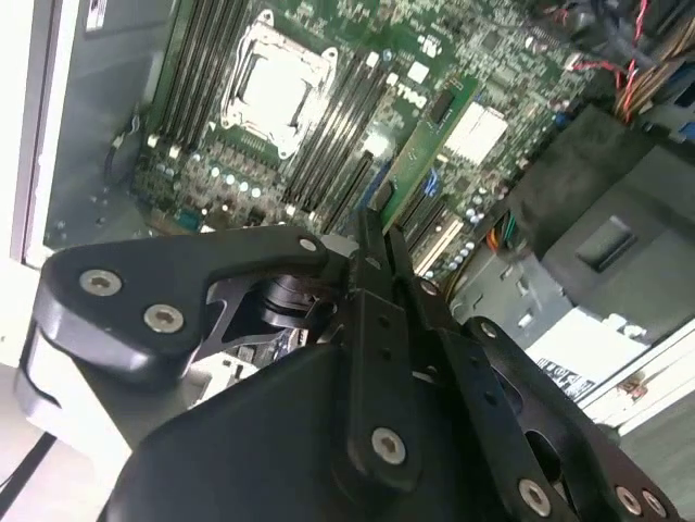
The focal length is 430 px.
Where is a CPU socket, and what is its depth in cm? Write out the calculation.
Location: (280, 81)
Opposite edges: (235, 63), (322, 109)
Size in the image = sqrt((322 - 235)^2 + (109 - 63)^2) = 98 px
Physical size: about 7.9 cm
Distance = focal length * physical size / size in the image = 430 * 7.9 / 98 = 34.7 cm
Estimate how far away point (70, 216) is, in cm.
32.1
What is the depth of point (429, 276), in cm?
44.1
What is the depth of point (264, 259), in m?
0.102
